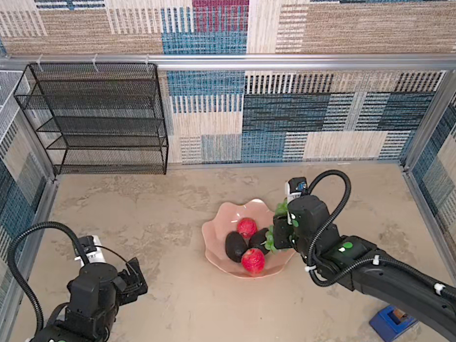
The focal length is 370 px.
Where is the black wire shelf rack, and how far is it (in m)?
(87, 122), 1.141 m
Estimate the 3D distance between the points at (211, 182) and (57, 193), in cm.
48.5
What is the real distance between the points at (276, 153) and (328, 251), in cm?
66.0
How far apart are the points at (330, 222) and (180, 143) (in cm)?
68.9
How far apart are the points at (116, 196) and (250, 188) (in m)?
0.42
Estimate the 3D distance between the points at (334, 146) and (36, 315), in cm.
100.3
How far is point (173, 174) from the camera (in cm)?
122.5
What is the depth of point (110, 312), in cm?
61.3
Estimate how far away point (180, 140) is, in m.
1.20
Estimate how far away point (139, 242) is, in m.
1.05
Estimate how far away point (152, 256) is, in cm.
102.8
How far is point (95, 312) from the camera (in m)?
0.56
